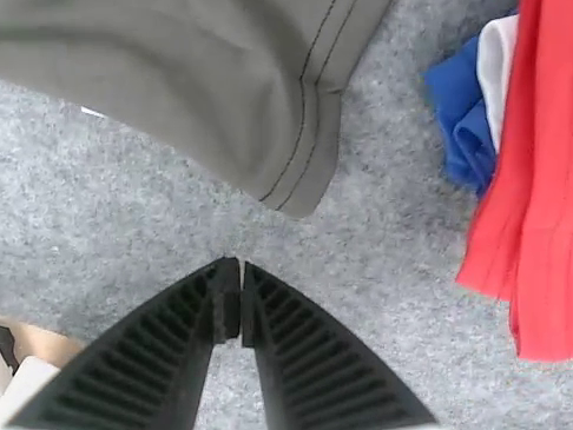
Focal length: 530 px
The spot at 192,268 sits 24.1 centimeters from the camera.
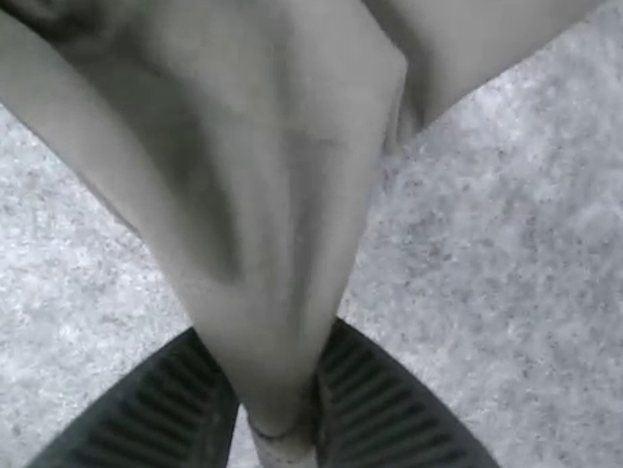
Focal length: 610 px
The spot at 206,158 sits 14.9 centimeters from the camera.
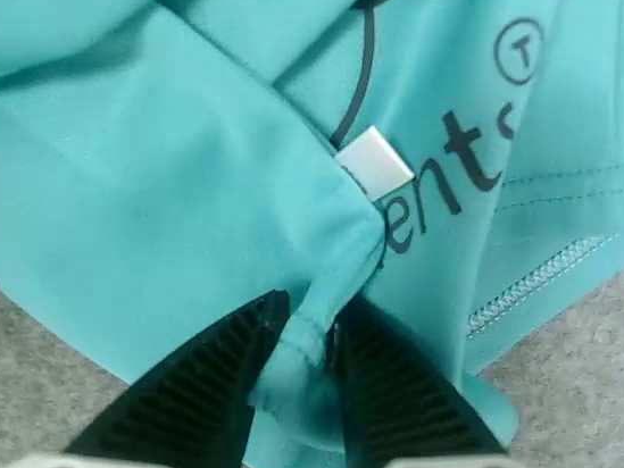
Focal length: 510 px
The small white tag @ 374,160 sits 12.1 centimeters from the camera.
